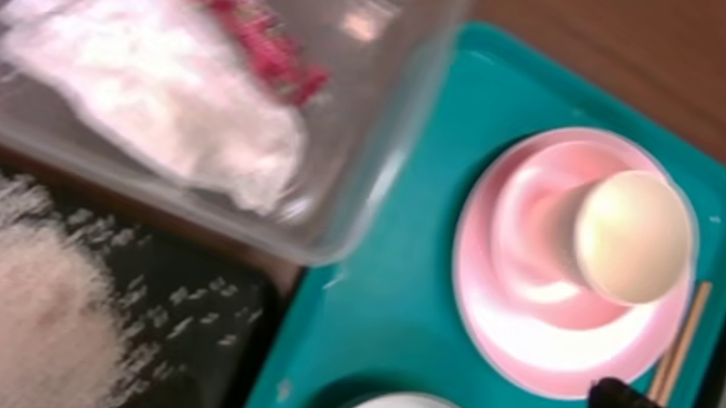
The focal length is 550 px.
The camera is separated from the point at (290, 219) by 337 mm.
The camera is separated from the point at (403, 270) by 361 mm.
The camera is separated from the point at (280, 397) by 342 mm.
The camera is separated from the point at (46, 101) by 310 mm.
